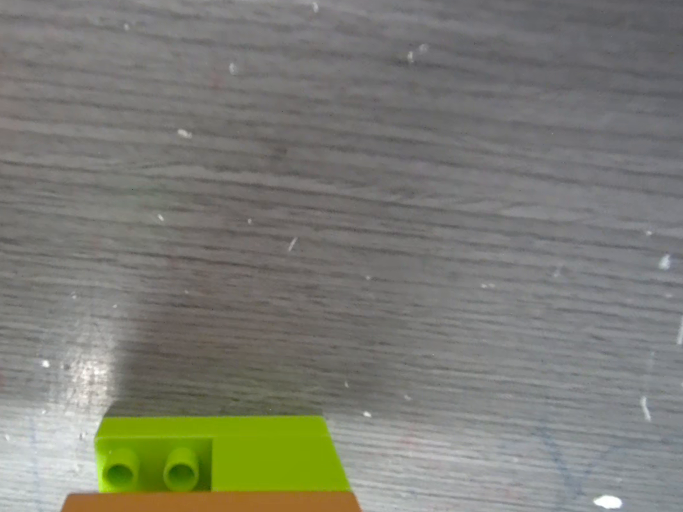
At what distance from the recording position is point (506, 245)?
120 millimetres

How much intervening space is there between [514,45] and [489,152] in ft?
0.07

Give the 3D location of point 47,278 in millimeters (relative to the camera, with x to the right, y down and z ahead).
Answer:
(-74, 5, 94)

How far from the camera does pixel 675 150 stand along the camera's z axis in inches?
4.87

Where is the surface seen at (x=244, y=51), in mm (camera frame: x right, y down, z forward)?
(-22, -42, 96)

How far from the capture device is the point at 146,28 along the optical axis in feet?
0.30

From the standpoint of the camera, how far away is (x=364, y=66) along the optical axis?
103 mm

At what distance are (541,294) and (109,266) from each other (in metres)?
0.11

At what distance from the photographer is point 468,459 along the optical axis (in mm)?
132

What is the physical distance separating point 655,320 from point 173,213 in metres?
0.12

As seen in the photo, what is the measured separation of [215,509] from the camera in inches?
3.02

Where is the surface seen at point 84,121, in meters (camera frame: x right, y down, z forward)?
(-0.059, -0.029, 0.090)

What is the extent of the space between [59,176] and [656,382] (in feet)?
0.53

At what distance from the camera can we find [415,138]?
109mm

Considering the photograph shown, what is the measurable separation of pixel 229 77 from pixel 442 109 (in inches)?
1.90

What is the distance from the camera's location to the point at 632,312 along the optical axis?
0.13m

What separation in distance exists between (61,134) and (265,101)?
4.8 centimetres

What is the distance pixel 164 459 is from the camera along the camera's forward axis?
95 millimetres

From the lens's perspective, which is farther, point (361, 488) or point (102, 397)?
point (361, 488)

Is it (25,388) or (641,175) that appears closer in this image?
(25,388)

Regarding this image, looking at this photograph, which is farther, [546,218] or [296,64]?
[546,218]
